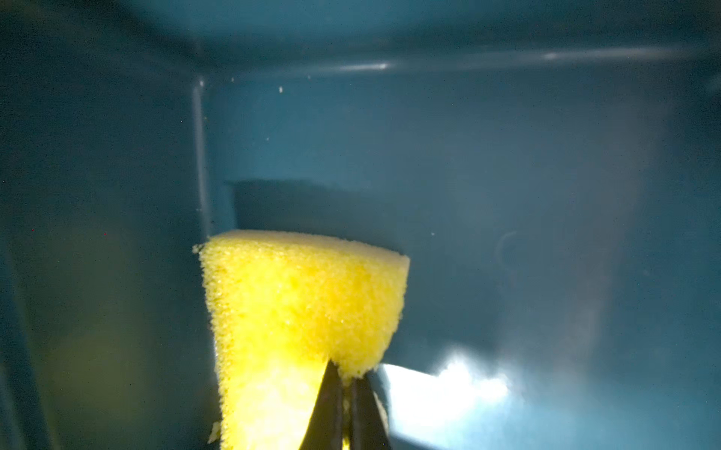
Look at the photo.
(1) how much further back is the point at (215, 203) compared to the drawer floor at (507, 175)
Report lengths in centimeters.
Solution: 3.6 centimeters
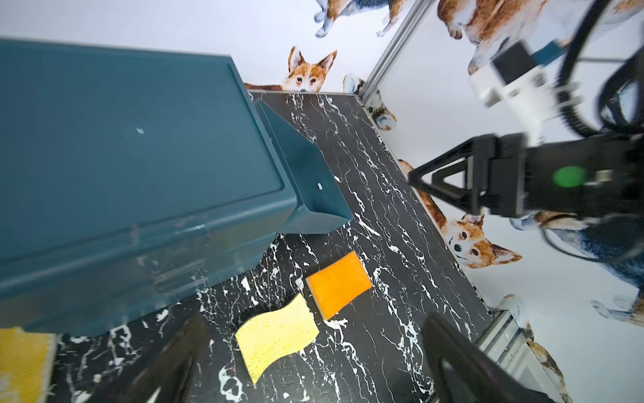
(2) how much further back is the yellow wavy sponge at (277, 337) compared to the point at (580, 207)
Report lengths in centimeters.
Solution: 15.4 centimeters
